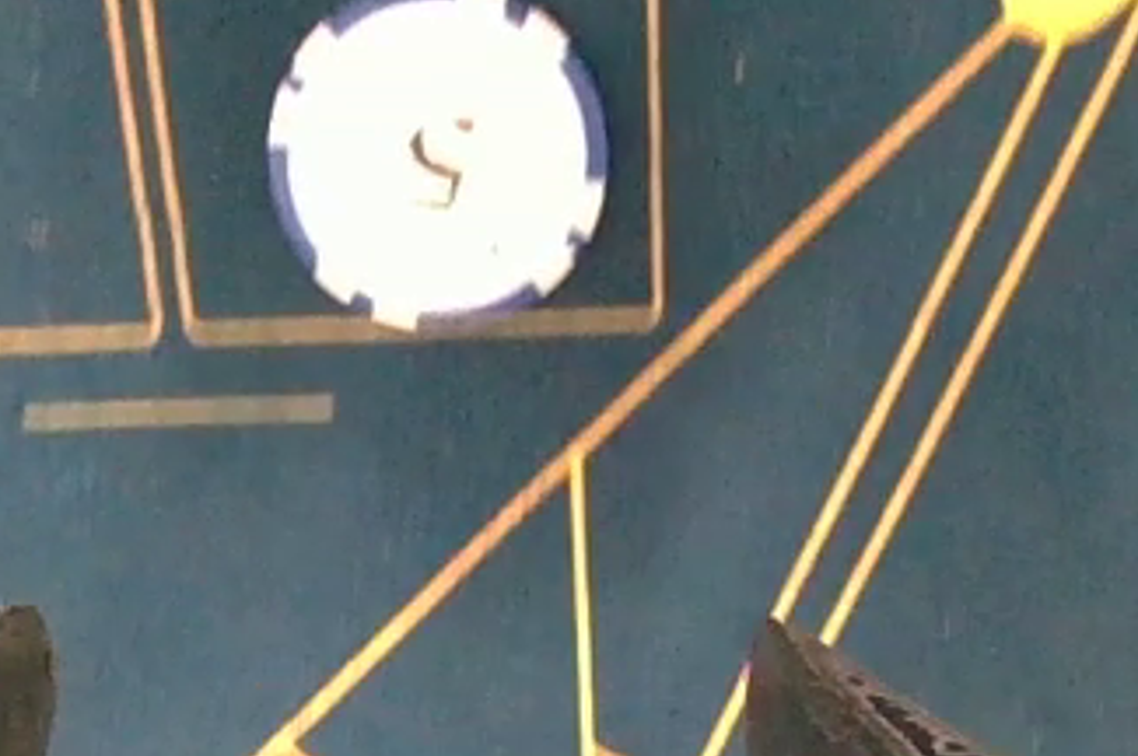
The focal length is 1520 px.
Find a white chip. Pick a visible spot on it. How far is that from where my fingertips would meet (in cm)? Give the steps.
Where the fingertips would meet: at (392, 652), depth ≈ 14.9 cm
White chip: at (439, 152), depth ≈ 17.9 cm
Forward = object depth - fingertip depth = 17.9 - 14.9 = 3.0 cm
Right of the fingertips ≈ 0.4 cm
Down from the fingertips ≈ -5.5 cm
Straight-line distance = √(forward² + right² + down²) = √(3.0² + 0.4² + (-5.5)²) = 6.3 cm
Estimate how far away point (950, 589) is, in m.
0.20
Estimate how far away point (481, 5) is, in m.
0.17
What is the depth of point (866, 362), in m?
0.19
